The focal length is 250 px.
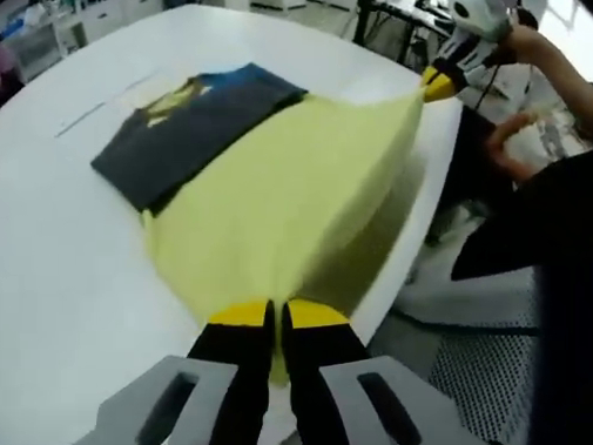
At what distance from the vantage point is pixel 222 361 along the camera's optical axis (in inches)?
2.66

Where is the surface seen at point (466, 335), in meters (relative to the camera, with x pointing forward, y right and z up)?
(0.147, 0.135, -0.092)

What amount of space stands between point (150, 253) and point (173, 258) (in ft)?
0.089

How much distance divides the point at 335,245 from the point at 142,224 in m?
0.209

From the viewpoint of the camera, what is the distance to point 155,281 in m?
0.211

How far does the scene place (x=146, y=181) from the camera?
253 millimetres

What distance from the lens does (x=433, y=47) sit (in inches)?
50.69

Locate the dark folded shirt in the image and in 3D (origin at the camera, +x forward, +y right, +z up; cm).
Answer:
(196, 123), at (30.9, -13.9, 13.7)

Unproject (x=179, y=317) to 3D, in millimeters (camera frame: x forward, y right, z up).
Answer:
(199, -105, -91)

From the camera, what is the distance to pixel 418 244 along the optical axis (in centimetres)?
27.0

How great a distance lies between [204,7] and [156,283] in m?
1.070

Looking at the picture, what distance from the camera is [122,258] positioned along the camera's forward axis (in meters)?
0.213

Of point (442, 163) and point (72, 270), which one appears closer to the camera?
point (72, 270)

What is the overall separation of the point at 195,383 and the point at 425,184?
0.348 meters

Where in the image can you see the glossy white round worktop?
(19, 247)

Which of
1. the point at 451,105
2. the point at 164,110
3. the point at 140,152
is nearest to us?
the point at 140,152

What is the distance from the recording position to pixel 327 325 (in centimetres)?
9.1

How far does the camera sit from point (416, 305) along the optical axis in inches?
8.78
